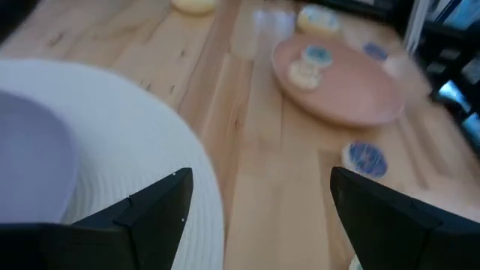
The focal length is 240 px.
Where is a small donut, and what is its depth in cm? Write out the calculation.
Position in the image: (304, 74)
Edges: (288, 68), (319, 83)
Size in the image = √((319 - 288)² + (83 - 68)²) = 34 px
Real size ≈ 4.5 cm
Depth = focal length × real size / size in the image = 240 × 4.5 / 34 = 31.8 cm
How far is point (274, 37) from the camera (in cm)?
42.7
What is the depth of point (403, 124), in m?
0.339
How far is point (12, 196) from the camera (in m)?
0.173
